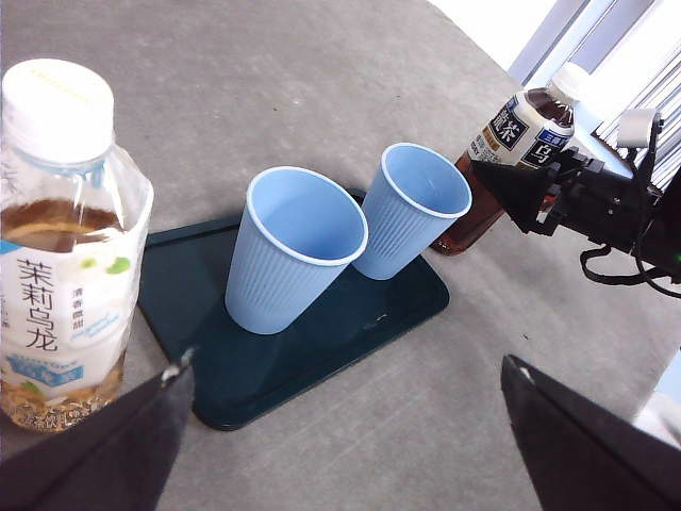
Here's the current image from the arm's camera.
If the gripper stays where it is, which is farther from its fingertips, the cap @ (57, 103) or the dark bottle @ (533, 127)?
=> the dark bottle
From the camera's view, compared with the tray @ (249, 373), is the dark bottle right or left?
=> right
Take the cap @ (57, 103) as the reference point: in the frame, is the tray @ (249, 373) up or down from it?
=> down
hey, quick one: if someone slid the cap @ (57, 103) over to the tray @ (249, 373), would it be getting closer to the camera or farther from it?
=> farther
